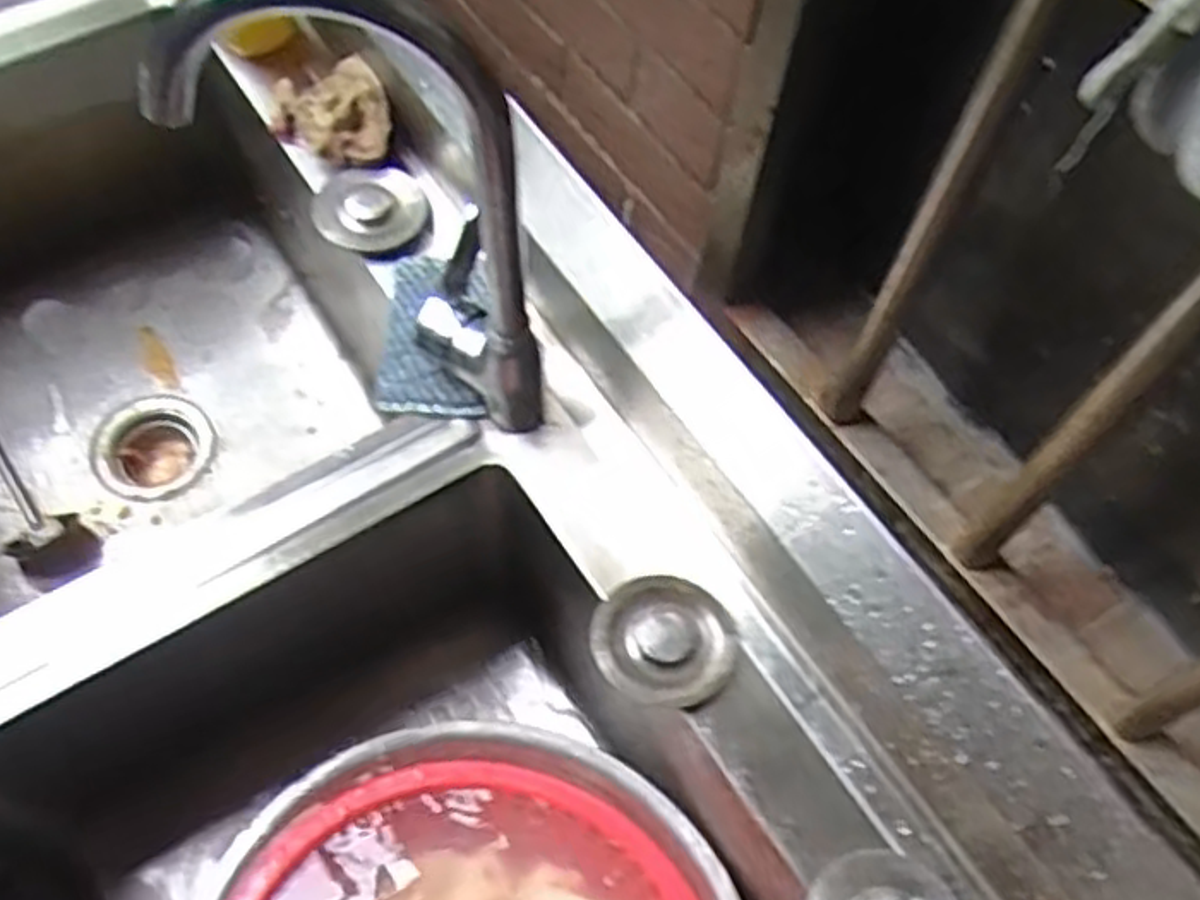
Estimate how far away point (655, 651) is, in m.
0.630
